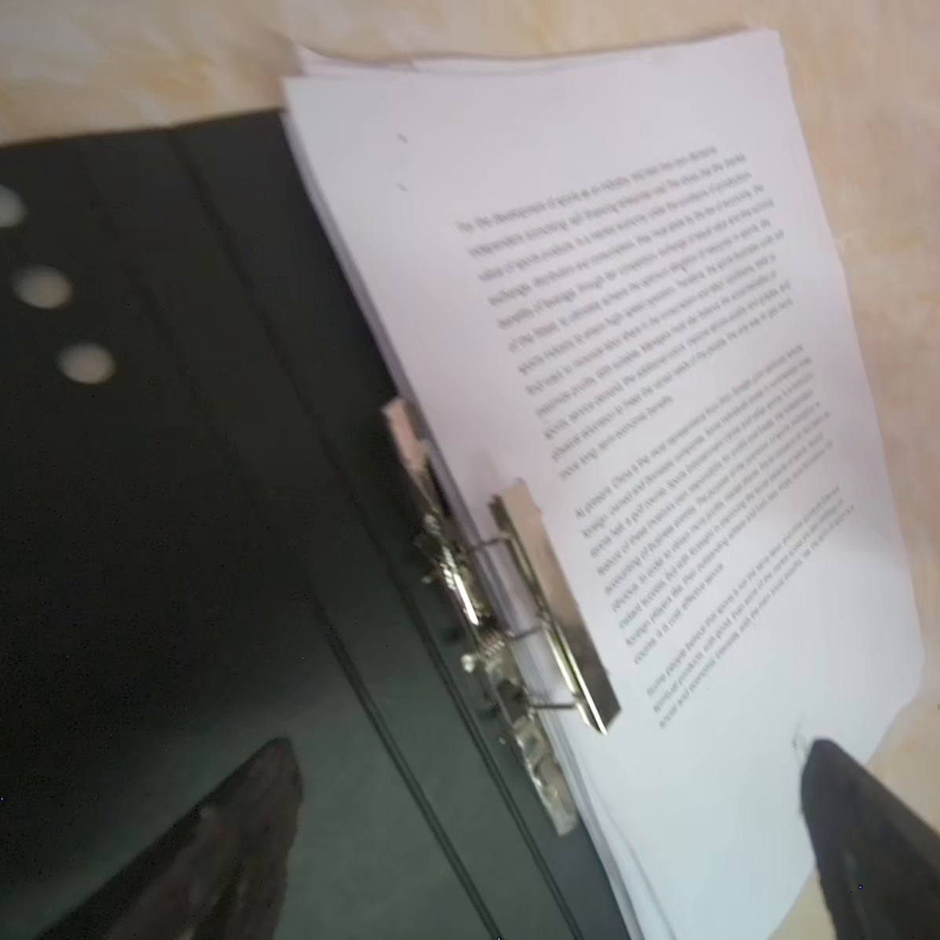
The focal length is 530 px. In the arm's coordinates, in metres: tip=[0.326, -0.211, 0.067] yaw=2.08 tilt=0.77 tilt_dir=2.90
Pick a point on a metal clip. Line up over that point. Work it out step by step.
Metal clip: pixel (545, 603)
Spot straight below the gripper: (426, 688)
Error right in the image: about 0.026 m
Error up in the image: about 0.021 m
Image right, in the arm's axes = (cos(yaw), sin(yaw)) = (cos(2.08), sin(2.08)) = (-0.487, 0.873)
Image up, in the arm's axes = (-sin(yaw), cos(yaw)) = (-0.873, -0.487)
Move = error right * image right + error up * image up = 0.026 * (-0.487, 0.873) + 0.021 * (-0.873, -0.487) = (-0.031, 0.012) m
Target = tip + move = (0.326, -0.211) + (-0.031, 0.012) = (0.295, -0.199) m
Distance to move = sqrt((-0.031)^2 + 0.012^2) = 0.033 m
Lined up before the move (within 0.02 m)? 0.033 >= 0.02, so no
